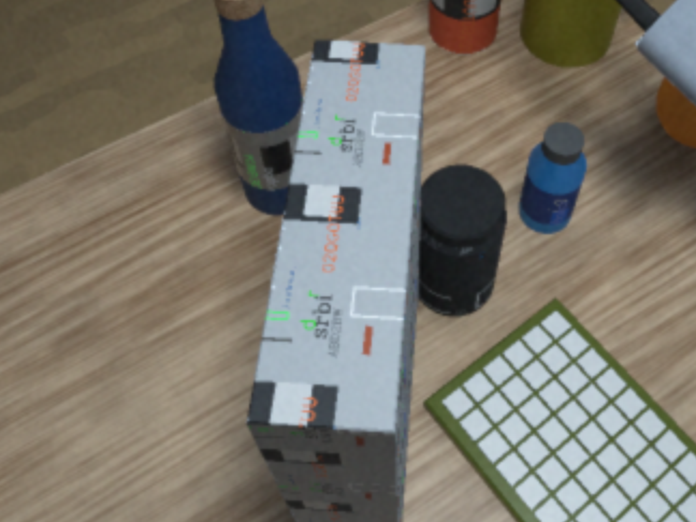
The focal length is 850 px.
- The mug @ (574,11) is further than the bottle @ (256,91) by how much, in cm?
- About 12.5 centimeters
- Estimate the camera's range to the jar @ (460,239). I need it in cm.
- About 54.6 centimeters
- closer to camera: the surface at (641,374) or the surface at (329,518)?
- The surface at (329,518)
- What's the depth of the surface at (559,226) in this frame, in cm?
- About 67.4 centimeters
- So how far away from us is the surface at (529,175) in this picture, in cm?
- About 63.4 centimeters
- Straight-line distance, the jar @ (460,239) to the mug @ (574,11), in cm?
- About 27.8 centimeters
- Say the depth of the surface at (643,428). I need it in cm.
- About 58.9 centimeters
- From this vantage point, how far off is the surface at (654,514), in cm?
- About 56.3 centimeters
